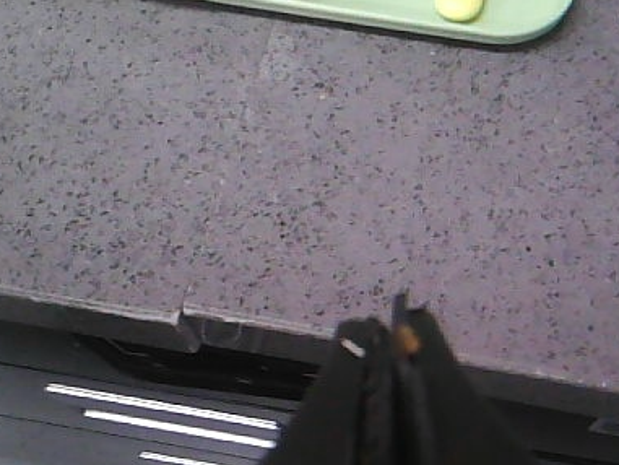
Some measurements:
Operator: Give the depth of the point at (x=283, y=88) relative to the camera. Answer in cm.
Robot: 35.2 cm
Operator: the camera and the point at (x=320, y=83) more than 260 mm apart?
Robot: yes
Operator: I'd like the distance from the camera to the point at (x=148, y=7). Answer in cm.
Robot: 37.7 cm
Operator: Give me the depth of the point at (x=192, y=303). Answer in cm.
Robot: 31.1 cm
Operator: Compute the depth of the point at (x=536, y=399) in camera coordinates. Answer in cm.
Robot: 30.6 cm
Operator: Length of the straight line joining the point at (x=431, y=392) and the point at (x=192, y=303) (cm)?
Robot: 22.9 cm
